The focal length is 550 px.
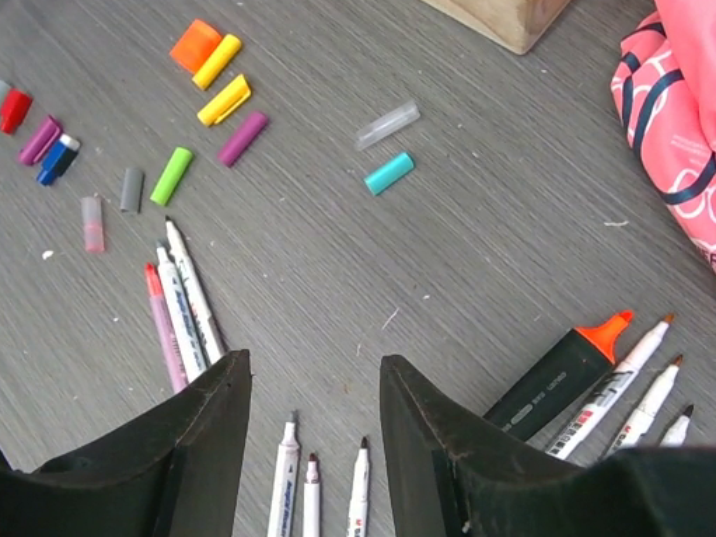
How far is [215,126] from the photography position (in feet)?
1.252

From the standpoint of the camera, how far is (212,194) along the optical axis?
0.371 meters

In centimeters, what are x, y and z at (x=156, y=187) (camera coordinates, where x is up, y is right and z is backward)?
(5.5, -13.8, -37.0)

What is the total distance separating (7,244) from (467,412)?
0.415 meters

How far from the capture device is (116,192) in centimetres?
38.8

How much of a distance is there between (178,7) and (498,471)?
0.431 meters

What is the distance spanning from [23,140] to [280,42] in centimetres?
21.7

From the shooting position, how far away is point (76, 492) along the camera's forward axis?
0.043 meters

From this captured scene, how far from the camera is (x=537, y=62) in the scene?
0.344 meters

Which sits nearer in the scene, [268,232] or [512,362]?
[512,362]

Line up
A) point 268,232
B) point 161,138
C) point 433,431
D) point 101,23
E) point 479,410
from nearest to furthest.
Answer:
point 433,431
point 479,410
point 268,232
point 161,138
point 101,23

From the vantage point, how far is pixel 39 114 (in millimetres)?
416

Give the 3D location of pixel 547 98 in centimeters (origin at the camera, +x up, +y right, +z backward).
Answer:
(10.0, 11.1, -33.8)

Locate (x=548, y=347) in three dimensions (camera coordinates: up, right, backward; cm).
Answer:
(-4.4, 10.5, -31.0)

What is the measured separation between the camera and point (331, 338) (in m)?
0.335

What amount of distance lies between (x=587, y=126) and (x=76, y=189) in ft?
1.139

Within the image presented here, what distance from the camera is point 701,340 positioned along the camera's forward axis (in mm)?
295

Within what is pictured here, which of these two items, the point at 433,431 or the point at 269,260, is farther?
the point at 269,260

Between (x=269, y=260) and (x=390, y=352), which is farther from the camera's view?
(x=269, y=260)

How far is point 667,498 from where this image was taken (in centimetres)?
3.3

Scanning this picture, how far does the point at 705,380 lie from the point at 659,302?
4.5cm

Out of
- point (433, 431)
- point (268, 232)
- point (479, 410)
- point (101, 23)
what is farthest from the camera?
point (101, 23)

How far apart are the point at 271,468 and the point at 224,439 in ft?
0.775
